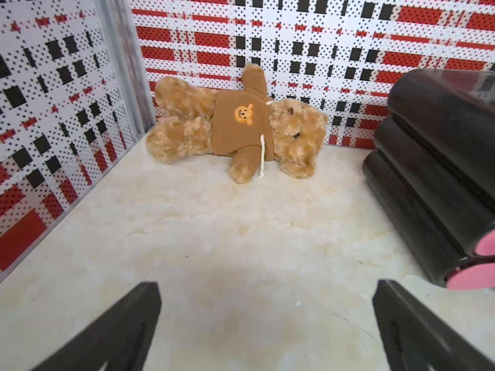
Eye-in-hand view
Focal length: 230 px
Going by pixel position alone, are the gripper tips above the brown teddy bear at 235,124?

no

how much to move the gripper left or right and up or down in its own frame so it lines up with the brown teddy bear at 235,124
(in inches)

1.9 inches left / 1.5 inches down

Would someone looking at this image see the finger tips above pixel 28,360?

yes

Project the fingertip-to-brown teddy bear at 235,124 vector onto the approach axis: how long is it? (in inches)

12.4 inches

